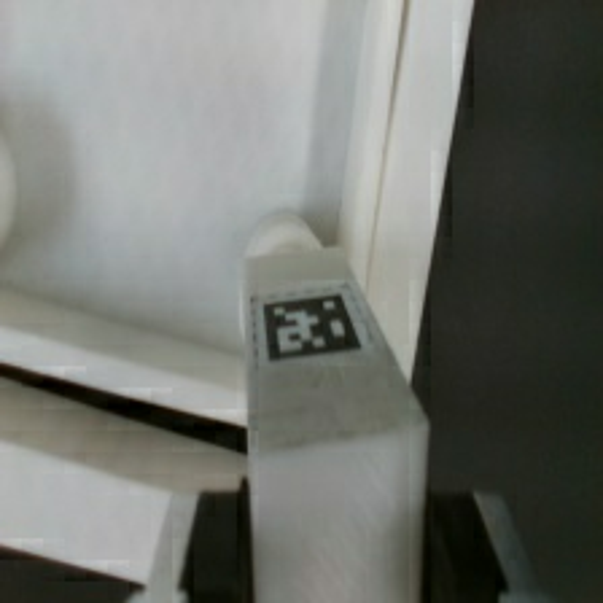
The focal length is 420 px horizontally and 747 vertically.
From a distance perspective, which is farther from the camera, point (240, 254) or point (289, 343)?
point (240, 254)

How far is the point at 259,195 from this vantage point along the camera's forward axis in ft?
0.541

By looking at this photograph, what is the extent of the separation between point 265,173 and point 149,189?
0.043m

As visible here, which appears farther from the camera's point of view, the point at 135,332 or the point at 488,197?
the point at 488,197

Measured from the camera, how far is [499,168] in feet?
0.584

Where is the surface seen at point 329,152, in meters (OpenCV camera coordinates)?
(0.009, -0.032, 0.167)

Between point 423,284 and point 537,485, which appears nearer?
point 423,284

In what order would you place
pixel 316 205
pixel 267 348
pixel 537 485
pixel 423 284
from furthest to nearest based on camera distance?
pixel 537 485, pixel 316 205, pixel 423 284, pixel 267 348

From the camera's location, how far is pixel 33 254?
155 millimetres

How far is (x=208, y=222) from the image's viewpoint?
16.3cm

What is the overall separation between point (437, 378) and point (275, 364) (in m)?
0.125

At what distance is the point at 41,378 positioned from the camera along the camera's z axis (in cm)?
15.5

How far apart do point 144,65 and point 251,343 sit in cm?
10.2

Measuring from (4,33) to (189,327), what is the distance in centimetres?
8.5

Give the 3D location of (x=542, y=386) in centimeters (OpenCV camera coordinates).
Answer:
(10.6, 2.3, 19.1)

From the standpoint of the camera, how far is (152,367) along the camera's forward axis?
137 mm

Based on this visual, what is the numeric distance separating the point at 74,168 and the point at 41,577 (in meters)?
0.091

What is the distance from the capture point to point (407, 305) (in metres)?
0.148

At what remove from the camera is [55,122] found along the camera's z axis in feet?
0.499

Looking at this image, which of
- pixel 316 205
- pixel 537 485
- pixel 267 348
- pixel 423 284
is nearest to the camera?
pixel 267 348

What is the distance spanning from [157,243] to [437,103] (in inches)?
4.13

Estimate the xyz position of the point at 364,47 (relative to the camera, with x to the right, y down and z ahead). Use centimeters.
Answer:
(2.2, -5.2, 15.9)

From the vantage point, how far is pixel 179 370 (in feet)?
0.460
